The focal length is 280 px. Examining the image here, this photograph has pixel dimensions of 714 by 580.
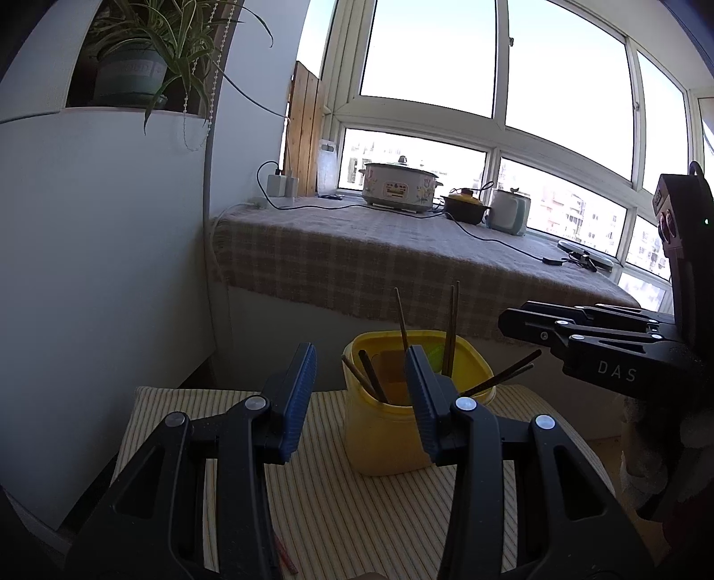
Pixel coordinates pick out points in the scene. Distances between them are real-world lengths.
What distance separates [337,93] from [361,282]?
0.942 metres

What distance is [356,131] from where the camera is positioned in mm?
1061

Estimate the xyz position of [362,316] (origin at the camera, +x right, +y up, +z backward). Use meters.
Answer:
(0.006, -0.059, -0.462)

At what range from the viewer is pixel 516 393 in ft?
1.259

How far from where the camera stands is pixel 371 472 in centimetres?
24.7

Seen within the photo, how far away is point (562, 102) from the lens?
78.8 centimetres

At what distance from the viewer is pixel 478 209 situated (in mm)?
875

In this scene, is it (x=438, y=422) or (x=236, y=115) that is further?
(x=236, y=115)

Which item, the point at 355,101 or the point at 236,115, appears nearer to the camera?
the point at 236,115

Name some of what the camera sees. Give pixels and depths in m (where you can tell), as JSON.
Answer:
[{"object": "white wall", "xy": [112, 268]}, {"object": "thin reddish stick", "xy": [284, 556]}, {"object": "striped mat", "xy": [339, 513], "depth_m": 0.203}, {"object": "yellow tub", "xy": [384, 446], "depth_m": 0.217}]

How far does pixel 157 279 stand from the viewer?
37.2 centimetres

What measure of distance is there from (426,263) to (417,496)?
32.7 cm

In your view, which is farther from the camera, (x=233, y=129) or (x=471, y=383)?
(x=233, y=129)

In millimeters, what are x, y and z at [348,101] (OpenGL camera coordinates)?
(-40, 755, -970)

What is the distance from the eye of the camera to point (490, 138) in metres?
0.926

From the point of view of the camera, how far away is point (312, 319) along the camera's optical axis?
493mm

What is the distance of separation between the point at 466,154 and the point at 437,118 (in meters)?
0.195

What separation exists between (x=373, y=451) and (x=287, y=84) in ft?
2.656
